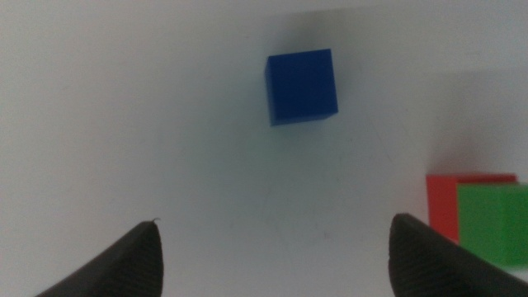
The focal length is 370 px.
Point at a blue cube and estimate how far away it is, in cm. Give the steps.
Pixel: (299, 73)
Opposite edges: (296, 53), (305, 120)
Apparent size = √((305 − 296)² + (120 − 53)²) = 68 px
Real size ≈ 5.2 cm
Depth = focal length × real size / apparent size = 370 × 5.2 / 68 = 28.3 cm
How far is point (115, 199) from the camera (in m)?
0.322
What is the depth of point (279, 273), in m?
0.325
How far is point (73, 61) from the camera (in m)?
0.327
